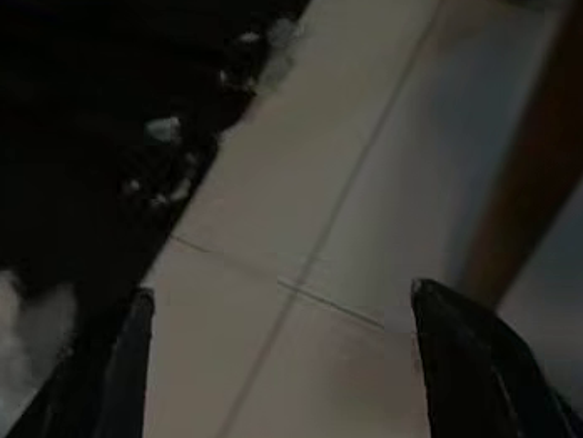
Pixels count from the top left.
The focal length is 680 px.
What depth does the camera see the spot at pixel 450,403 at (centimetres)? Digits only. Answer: 9.6
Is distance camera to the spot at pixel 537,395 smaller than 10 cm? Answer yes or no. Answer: yes
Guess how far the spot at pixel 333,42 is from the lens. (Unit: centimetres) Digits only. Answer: 104.3
